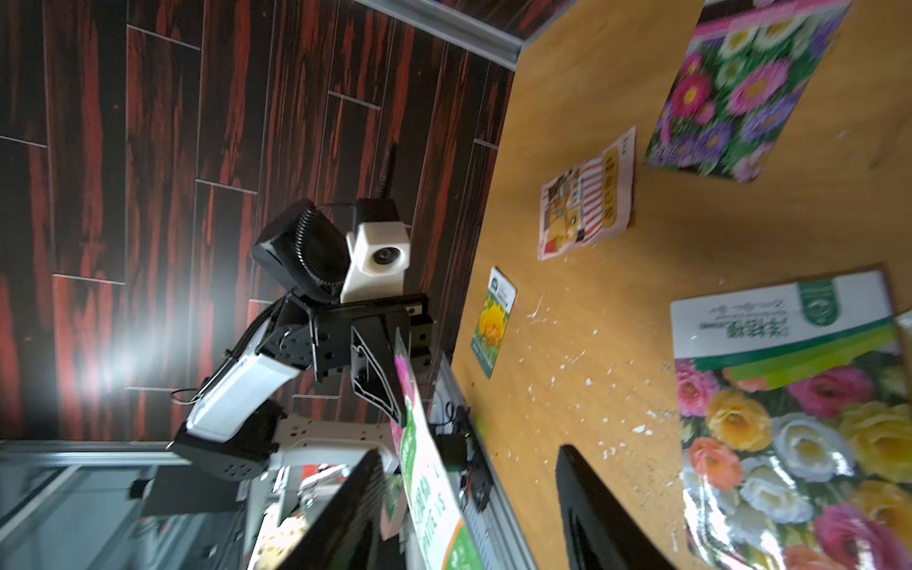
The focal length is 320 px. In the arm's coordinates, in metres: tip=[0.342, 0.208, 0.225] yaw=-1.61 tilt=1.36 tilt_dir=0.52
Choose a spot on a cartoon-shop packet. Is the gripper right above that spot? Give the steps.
Cartoon-shop packet: at (587, 198)
Spot straight below the gripper: (463, 464)
Error right in the picture ≈ -0.124 m (measured parallel to the ground, though from here the point appears right of the landing spot)
Error up in the picture ≈ 0.282 m
Picture right, in the arm's axes = (cos(yaw), sin(yaw)) = (cos(-1.61), sin(-1.61)) = (-0.039, -0.999)
Picture up, in the arm's axes = (-sin(yaw), cos(yaw)) = (0.999, -0.039)
Move = error right · picture right + error up · picture up = -0.124 · (-0.039, -0.999) + 0.282 · (0.999, -0.039) = (0.287, 0.113) m
Target = tip + move = (0.342, 0.208) + (0.287, 0.113) = (0.629, 0.321) m
Length of the move = √(0.287² + 0.113²) = 0.308 m
Lined up (within 0.02 m)? 0.308 ≥ 0.02, so no
